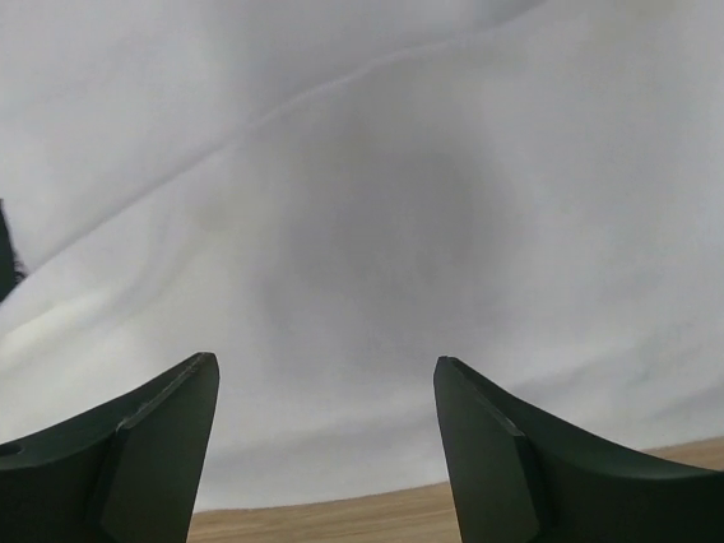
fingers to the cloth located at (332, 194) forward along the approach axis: 0.059 m
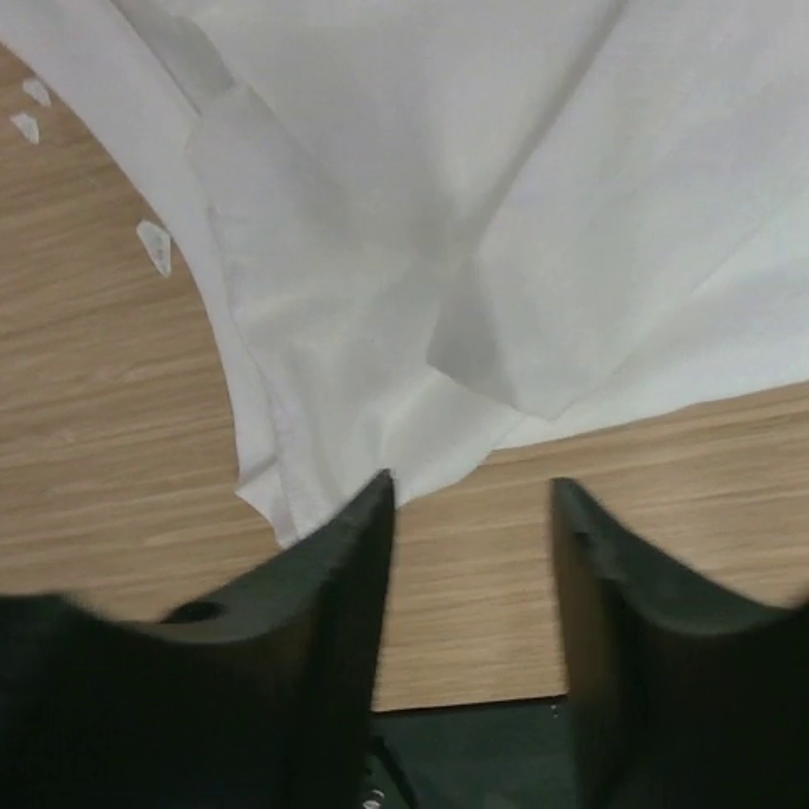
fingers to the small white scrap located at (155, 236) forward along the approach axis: 0.075 m
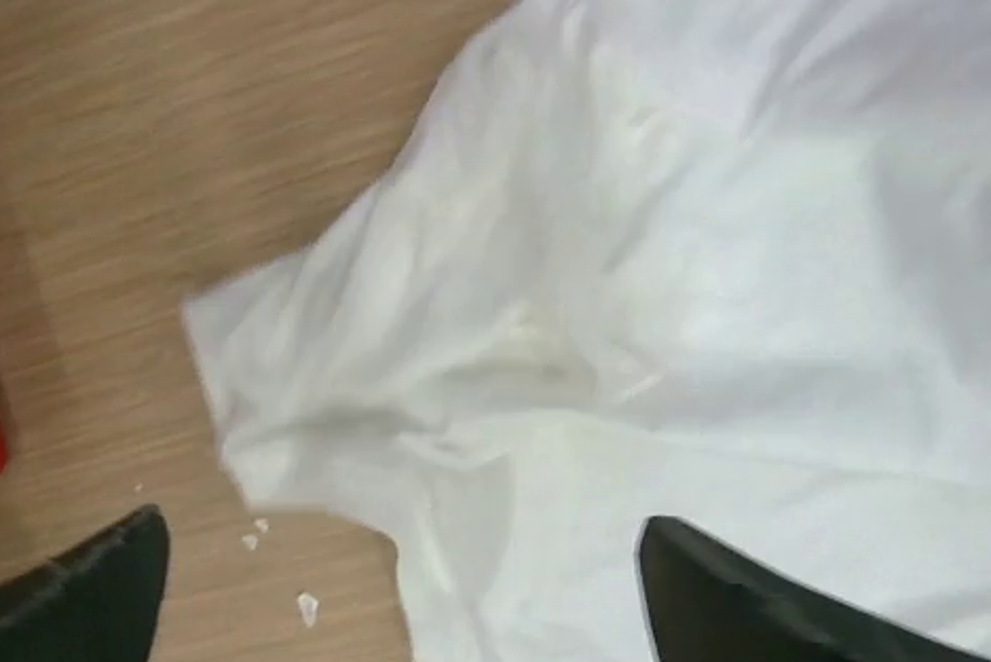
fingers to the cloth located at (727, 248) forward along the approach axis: 0.188 m
